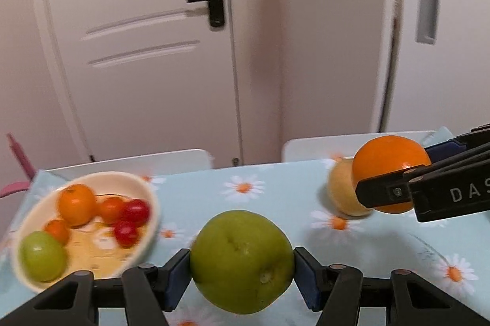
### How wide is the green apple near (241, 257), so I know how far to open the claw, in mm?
Around 48 mm.

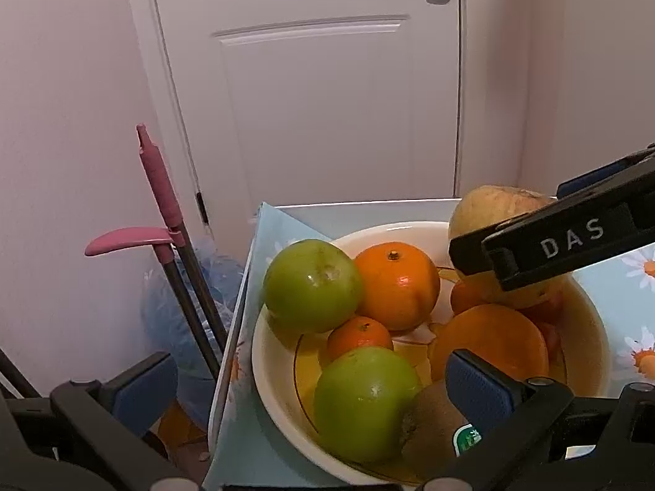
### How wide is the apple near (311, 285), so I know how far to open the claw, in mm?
Around 52 mm.

